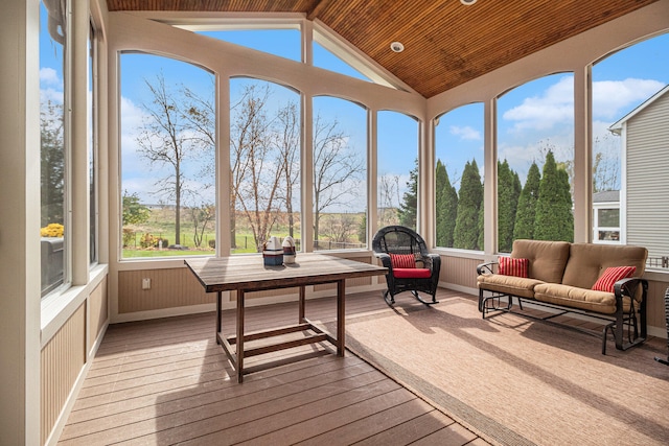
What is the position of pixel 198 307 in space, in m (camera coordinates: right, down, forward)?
(-1.73, 1.07, 4.23)

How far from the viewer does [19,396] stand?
134 centimetres

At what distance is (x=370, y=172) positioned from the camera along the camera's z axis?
5656 millimetres

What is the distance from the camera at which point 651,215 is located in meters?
3.60

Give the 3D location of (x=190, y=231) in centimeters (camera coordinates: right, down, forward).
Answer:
(-186, 11, 431)

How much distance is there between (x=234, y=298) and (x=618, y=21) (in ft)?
18.5

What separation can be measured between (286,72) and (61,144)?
3.36 metres

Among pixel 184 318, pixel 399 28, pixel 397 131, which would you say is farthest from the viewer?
pixel 397 131

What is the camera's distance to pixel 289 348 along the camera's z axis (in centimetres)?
282

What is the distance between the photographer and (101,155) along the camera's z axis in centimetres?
363

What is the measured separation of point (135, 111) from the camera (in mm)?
3967

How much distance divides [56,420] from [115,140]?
3.02 m

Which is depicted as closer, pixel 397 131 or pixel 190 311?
pixel 190 311

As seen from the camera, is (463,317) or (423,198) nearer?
(463,317)

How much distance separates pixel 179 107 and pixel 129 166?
0.97m

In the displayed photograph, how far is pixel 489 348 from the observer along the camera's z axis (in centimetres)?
309

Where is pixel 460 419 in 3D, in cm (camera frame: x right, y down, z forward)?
(75, 118, 199)

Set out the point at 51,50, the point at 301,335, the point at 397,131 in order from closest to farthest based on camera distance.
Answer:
the point at 51,50
the point at 301,335
the point at 397,131

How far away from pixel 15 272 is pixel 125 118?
10.4 feet

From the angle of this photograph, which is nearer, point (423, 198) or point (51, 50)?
point (51, 50)

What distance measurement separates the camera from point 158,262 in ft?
13.1

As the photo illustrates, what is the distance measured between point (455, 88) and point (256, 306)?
4.79 meters

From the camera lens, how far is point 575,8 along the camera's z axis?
379 centimetres
